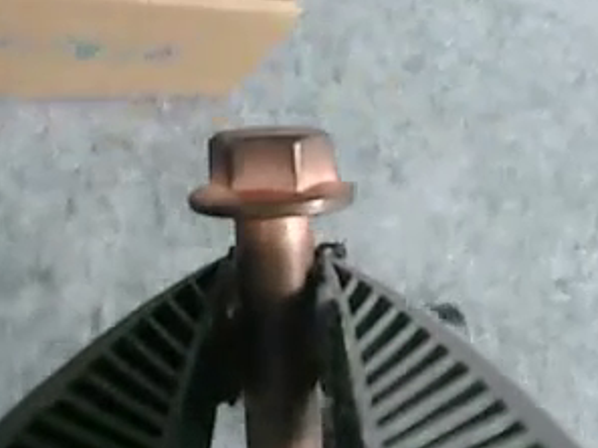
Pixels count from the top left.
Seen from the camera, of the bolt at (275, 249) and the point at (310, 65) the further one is the point at (310, 65).
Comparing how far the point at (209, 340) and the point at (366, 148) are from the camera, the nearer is the point at (209, 340).
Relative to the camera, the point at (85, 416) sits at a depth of 9.9 centimeters.
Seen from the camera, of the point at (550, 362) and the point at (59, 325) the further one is the point at (550, 362).
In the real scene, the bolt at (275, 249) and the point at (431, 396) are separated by 2.8 centimeters, point to point.
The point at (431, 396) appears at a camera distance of 9.9 centimeters.
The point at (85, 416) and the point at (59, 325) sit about 15.0 centimeters from each other.
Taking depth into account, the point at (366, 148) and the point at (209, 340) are 22.9 centimeters apart.
